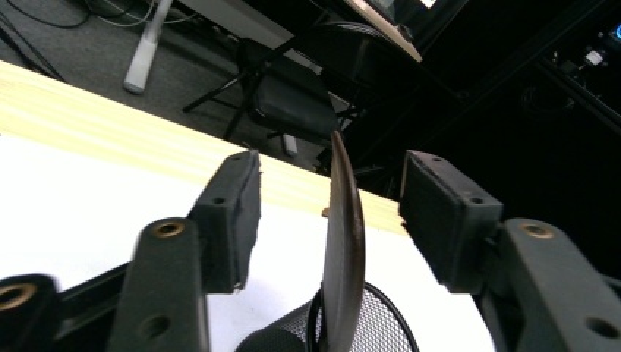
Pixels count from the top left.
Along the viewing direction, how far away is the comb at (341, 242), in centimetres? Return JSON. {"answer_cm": 8.5}
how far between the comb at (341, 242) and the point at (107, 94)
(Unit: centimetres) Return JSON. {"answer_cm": 132.4}
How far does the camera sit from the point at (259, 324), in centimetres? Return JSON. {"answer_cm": 25.6}
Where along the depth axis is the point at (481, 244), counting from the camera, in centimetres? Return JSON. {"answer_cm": 7.8}
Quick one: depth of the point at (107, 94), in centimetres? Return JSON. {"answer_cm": 113.8}
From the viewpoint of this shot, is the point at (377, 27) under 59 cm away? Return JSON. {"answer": false}
